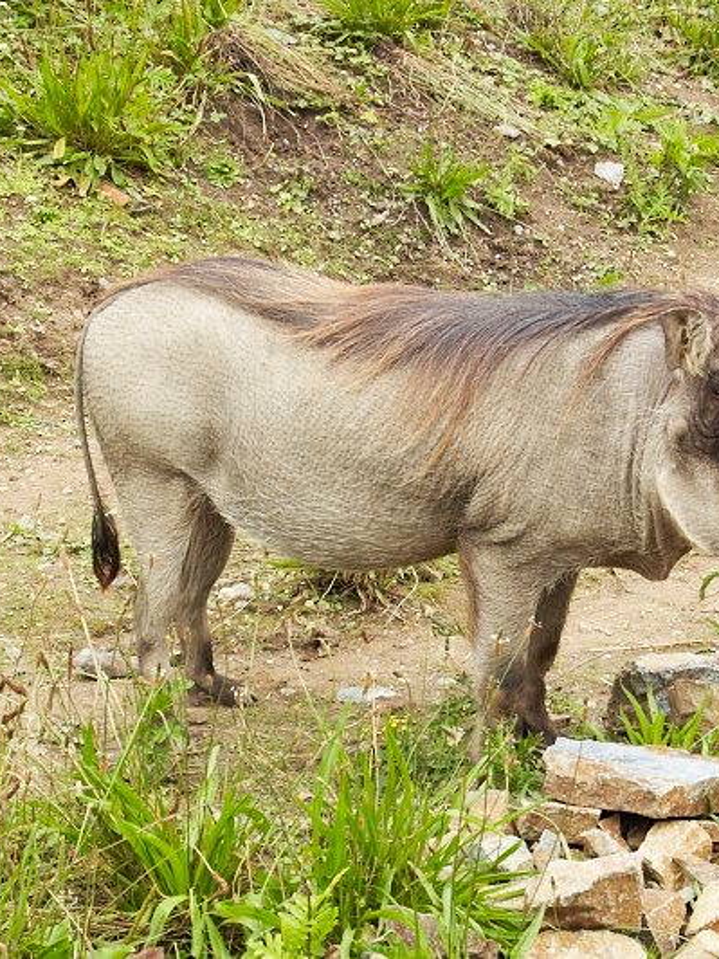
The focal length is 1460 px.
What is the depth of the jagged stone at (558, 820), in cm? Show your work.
Opposite edges: (516, 818), (597, 825)
Physical span ≈ 19.5 cm
Span in pixels = √((597 - 516)² + (825 - 818)²) = 81 px
Depth = focal length · physical span / span in pixels = 1460 · 19.5 / 81 = 351.5 cm
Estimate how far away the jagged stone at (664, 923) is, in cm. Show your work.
Opposite edges: (666, 889), (666, 958)
Physical span ≈ 15.1 cm
Span in pixels = 958 - 889 = 69 px
Depth = focal length · physical span / span in pixels = 1460 · 15.1 / 69 = 319.5 cm
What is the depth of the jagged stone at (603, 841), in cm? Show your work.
Opposite edges: (583, 849), (622, 841)
Physical span ≈ 9.2 cm
Span in pixels = √((622 - 583)² + (849 - 841)²) = 40 px
Depth = focal length · physical span / span in pixels = 1460 · 9.2 / 40 = 335.8 cm
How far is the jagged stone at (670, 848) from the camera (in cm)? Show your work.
Opposite edges: (637, 852), (712, 852)
Physical span ≈ 17.6 cm
Span in pixels = 712 - 637 = 75 px
Depth = focal length · physical span / span in pixels = 1460 · 17.6 / 75 = 342.6 cm
